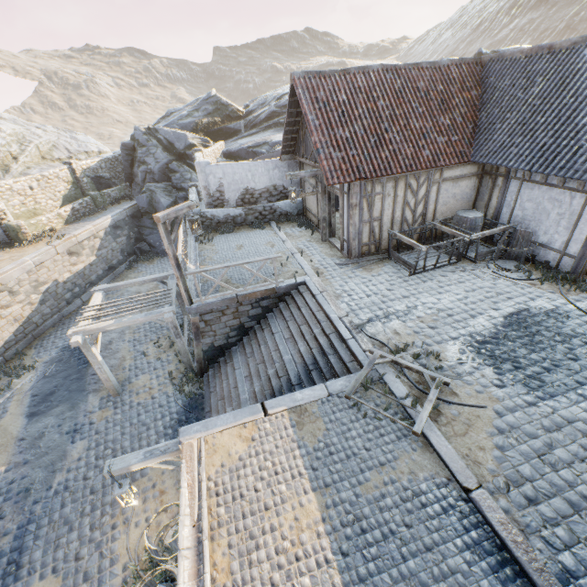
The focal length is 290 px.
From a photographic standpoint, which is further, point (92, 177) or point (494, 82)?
point (92, 177)

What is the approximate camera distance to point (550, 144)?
27.1 feet

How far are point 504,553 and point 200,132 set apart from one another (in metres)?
30.3

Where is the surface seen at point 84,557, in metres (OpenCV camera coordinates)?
(-4.91, 6.21, 6.91)

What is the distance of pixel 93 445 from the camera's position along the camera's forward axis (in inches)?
366

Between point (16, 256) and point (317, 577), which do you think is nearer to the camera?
point (317, 577)

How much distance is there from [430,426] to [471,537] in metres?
1.60

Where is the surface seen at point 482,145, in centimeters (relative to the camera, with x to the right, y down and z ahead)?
(651, -509, 1009)

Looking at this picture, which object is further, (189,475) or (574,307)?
(574,307)

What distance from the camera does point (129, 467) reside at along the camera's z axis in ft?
18.5

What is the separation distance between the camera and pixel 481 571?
3.77 metres

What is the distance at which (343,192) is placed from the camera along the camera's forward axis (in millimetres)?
10320

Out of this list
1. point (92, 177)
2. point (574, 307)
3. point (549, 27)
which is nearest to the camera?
point (574, 307)

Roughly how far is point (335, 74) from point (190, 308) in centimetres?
949

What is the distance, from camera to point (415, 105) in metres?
10.5

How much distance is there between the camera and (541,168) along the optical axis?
26.9 ft

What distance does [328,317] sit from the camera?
8477 mm

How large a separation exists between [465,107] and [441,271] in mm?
6307

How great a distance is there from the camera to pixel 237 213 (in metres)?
15.1

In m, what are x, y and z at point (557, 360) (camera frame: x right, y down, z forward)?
(5.76, 1.47, 6.41)

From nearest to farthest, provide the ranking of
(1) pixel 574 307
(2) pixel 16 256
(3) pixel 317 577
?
(3) pixel 317 577 → (1) pixel 574 307 → (2) pixel 16 256

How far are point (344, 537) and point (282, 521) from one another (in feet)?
3.00

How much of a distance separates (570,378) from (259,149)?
2160 centimetres
